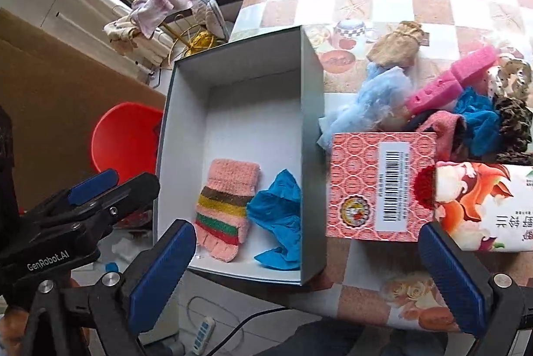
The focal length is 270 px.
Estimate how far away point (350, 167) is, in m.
0.189
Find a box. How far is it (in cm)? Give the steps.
Position in the image: (376, 197)
Edge pixels: (379, 240), (382, 132)
Apparent size = sqrt((382 - 379)^2 + (240 - 132)^2) = 108 px
Actual size ≈ 7.5 cm
Depth = focal length * actual size / apparent size = 270 * 7.5 / 108 = 18.8 cm
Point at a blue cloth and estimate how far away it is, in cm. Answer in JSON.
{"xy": [482, 138], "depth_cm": 24.1}
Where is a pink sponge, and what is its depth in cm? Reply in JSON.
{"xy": [468, 70], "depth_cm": 27.2}
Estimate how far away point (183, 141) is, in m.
0.368
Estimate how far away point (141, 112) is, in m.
0.725
